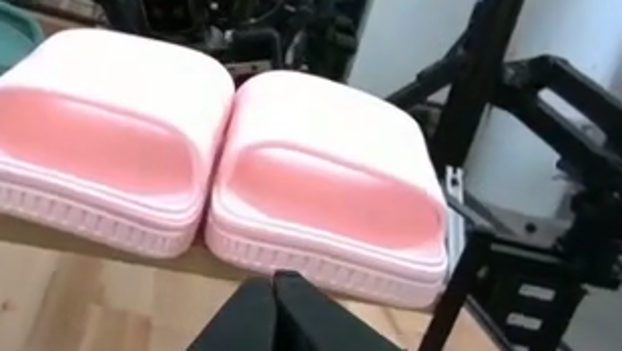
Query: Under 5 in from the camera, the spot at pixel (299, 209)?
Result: no
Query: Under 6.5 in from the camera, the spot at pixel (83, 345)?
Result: no
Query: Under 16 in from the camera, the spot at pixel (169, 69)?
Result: yes
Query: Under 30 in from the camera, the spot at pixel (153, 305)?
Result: yes
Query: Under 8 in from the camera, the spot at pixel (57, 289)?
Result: no
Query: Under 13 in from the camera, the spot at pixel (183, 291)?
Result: no
